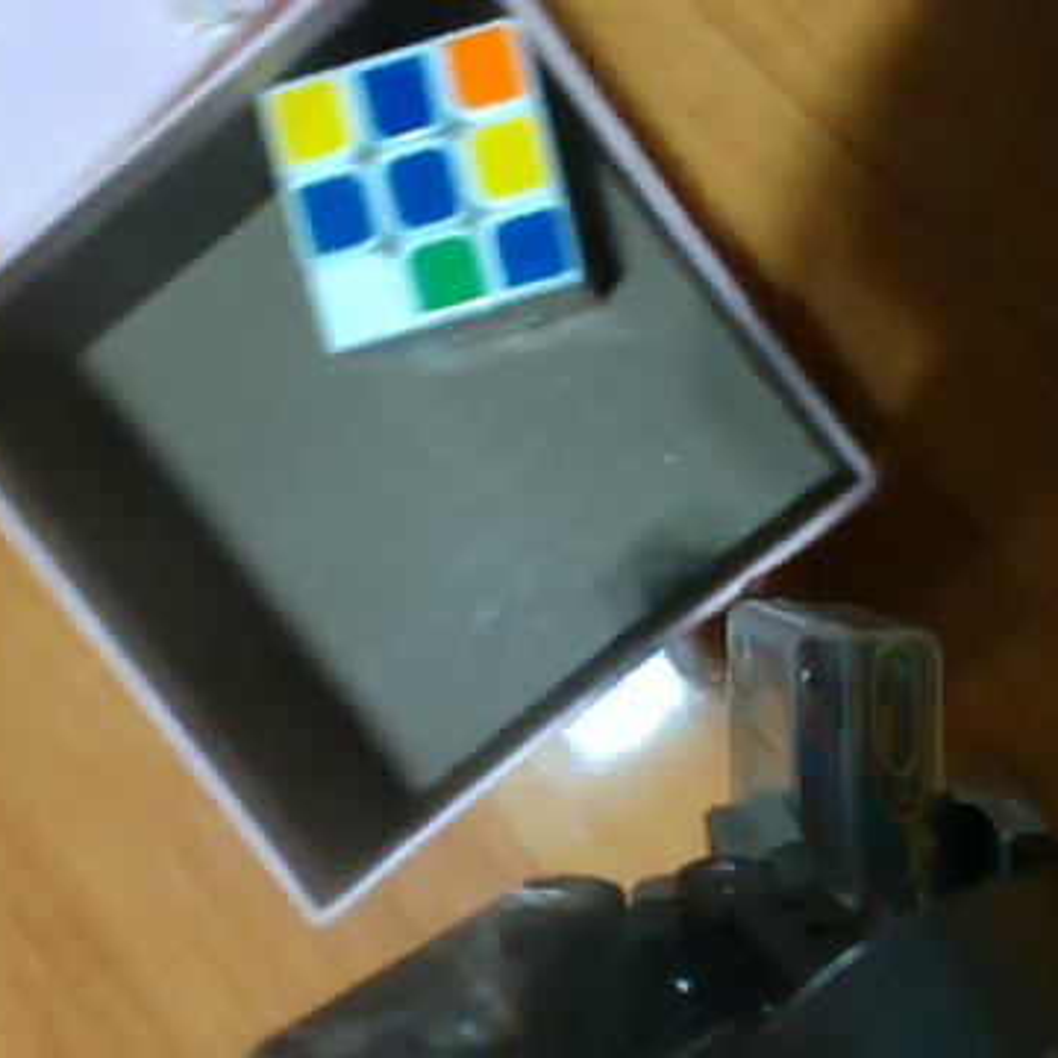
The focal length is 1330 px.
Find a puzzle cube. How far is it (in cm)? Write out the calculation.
Position in the image: (412, 148)
Endpoints: (293, 223), (557, 152)
Size in the image = √((557 - 293)² + (223 - 152)²) = 273 px
True size ≈ 5.6 cm
Distance from the camera = focal length · true size / size in the image = 1330 · 5.6 / 273 = 27.3 cm
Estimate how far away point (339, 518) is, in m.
0.34
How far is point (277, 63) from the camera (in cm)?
27.0
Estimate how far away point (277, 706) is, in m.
0.31
